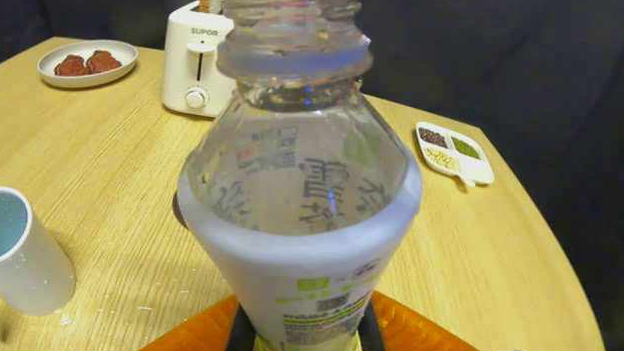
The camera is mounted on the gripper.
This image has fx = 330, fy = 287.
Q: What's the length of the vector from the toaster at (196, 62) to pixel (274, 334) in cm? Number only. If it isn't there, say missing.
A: 37.5
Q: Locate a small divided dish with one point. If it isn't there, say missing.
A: (457, 153)
